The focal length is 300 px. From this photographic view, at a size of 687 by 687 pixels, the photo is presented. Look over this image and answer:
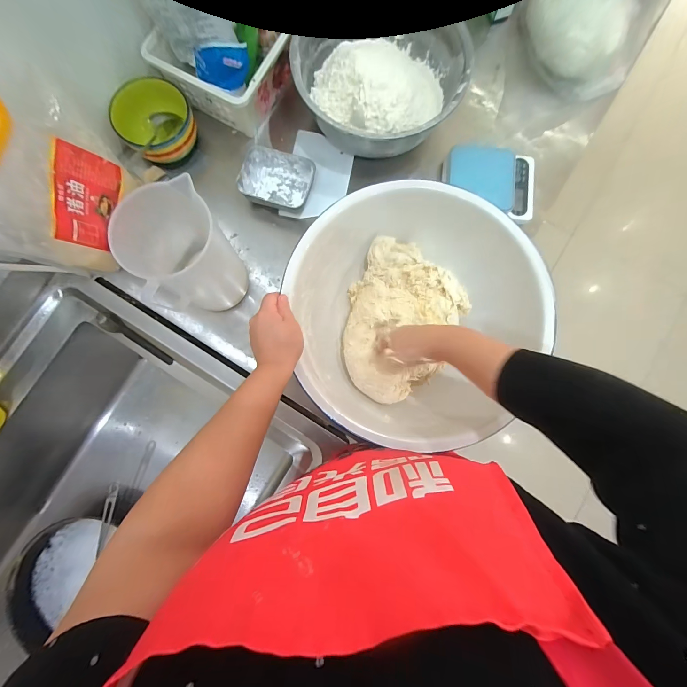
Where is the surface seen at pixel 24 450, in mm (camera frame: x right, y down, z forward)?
(-708, 238, 662)

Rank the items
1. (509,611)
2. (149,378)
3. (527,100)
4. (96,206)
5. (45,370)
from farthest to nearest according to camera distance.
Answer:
(149,378)
(527,100)
(45,370)
(96,206)
(509,611)

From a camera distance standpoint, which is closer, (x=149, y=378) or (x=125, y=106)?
(x=125, y=106)

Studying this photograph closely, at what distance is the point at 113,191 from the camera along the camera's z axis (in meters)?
0.53

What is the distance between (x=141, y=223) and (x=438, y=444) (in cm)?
49.7

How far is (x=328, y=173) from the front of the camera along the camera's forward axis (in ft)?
2.04

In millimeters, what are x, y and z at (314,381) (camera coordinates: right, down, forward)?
(-42, 54, 427)

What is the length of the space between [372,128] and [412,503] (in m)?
0.65

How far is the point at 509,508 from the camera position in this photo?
17.2 centimetres

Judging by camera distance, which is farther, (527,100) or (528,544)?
(527,100)

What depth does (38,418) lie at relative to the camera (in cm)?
64.2

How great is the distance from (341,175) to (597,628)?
2.273 feet

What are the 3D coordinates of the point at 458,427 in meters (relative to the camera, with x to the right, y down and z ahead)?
(0.170, 0.124, 0.441)

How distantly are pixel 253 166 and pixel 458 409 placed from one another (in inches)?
23.45

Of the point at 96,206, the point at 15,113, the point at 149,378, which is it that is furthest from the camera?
the point at 149,378

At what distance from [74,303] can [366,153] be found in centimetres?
64.1

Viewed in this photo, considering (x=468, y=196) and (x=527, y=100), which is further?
(x=527, y=100)

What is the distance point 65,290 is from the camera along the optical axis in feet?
1.95

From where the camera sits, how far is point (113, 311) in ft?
1.89

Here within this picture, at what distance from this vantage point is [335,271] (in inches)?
20.37

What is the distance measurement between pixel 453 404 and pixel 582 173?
1887 millimetres

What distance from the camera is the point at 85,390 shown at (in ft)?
2.35

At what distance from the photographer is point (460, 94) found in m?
0.52
